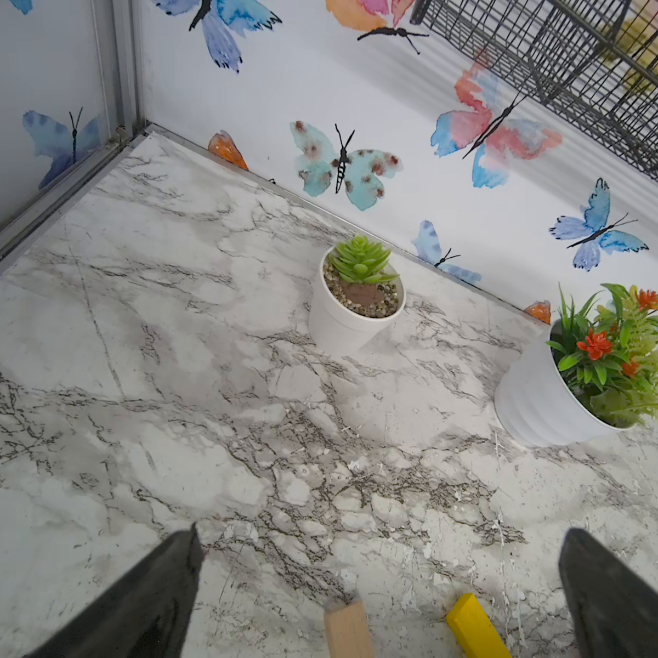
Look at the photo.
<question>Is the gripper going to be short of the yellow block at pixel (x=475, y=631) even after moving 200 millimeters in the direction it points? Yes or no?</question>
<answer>No.</answer>
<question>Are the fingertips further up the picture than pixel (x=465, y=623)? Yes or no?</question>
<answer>Yes.</answer>
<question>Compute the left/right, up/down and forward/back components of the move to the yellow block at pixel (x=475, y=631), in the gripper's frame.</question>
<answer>0.088 meters right, 0.267 meters down, 0.112 meters forward.</answer>
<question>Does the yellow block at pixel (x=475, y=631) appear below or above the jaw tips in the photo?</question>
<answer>Below.</answer>
